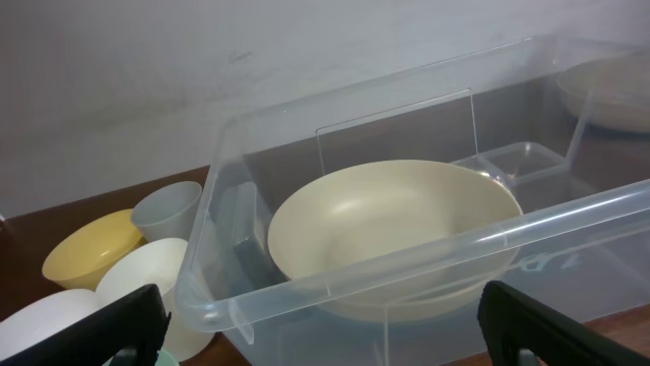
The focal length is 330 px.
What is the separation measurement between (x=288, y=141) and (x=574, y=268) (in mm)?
289

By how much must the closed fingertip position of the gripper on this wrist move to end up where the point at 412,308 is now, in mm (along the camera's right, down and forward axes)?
(49, 36, 88)

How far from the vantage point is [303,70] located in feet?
1.83

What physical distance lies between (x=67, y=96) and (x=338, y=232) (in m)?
0.52

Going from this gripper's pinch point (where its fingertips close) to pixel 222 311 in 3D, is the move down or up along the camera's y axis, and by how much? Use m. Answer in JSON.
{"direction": "down", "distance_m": 0.020}

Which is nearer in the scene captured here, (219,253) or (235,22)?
(219,253)

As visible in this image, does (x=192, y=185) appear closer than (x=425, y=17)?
Yes

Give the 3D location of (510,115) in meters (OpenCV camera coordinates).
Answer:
(0.236, -0.088, 0.420)

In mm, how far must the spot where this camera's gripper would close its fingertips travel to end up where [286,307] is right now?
52

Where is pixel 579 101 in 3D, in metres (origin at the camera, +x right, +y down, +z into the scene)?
(0.270, -0.088, 0.347)

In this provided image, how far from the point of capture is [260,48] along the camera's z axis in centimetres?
53.3

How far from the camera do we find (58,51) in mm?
499

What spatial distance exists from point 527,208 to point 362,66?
0.36 m

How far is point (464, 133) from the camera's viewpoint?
1.384 feet

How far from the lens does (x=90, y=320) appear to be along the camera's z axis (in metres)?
0.07

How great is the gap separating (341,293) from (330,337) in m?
0.06

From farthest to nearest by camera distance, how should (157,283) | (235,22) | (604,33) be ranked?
(604,33) > (235,22) > (157,283)

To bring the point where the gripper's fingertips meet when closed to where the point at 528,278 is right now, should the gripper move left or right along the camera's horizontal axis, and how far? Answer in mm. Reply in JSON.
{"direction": "right", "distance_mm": 118}

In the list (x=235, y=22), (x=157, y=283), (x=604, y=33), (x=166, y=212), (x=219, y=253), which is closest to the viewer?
(x=219, y=253)

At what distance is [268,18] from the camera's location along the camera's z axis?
0.51m

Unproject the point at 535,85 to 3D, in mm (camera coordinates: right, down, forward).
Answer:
(255, -119, 397)

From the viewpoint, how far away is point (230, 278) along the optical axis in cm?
19.9

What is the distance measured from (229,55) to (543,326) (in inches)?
22.01

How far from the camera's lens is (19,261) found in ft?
1.57

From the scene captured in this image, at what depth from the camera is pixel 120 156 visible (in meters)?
0.59

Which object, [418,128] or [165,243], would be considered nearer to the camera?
[165,243]

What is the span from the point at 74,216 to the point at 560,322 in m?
0.70
